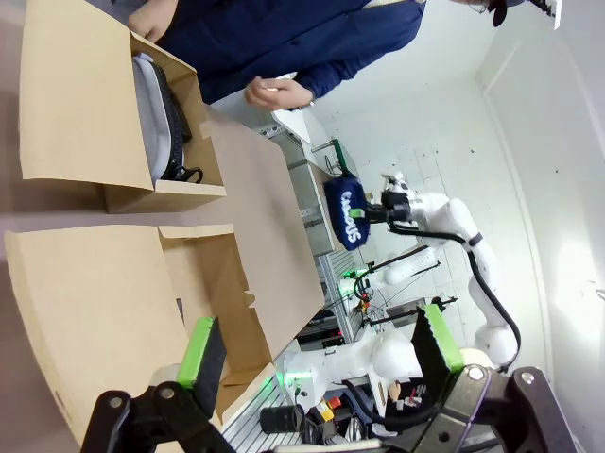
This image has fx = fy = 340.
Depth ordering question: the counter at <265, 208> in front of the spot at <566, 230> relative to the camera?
yes
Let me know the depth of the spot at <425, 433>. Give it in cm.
Roughly 7.1 cm.
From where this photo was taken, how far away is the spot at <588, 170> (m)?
About 2.064 m from the camera.
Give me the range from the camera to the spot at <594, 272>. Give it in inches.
87.7 in, roughly.
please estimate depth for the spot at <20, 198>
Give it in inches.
It's 10.5 in away.
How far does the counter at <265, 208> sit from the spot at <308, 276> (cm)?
About 30.5 cm apart.
